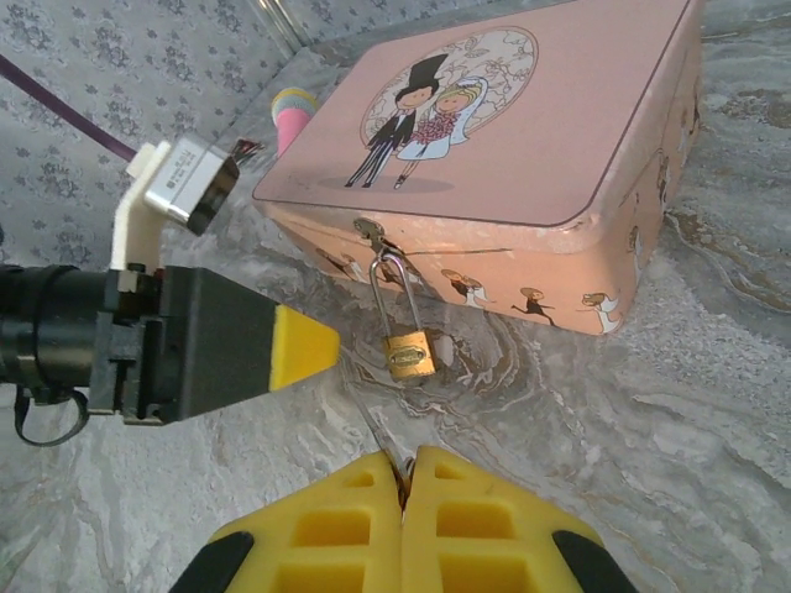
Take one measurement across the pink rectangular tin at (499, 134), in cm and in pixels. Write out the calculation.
Physical size ≈ 24.9 cm
Opposite edges: (330, 97), (680, 175)
Apparent size = √((680 − 330)² + (175 − 97)²) = 359 px
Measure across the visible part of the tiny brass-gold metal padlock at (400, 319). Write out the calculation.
Physical size ≈ 7.4 cm
Opposite edges: (385, 252), (414, 377)
Apparent size = √((414 − 385)² + (377 − 252)²) = 128 px
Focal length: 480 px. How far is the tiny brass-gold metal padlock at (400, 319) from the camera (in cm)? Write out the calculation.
Depth = focal length × physical size / apparent size = 480 × 7.4 / 128 = 27.8 cm
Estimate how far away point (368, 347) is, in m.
0.321
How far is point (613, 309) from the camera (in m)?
0.233
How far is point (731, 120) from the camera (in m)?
0.288
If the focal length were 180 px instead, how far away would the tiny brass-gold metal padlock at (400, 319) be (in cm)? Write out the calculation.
Depth = focal length × physical size / apparent size = 180 × 7.4 / 128 = 10.4 cm
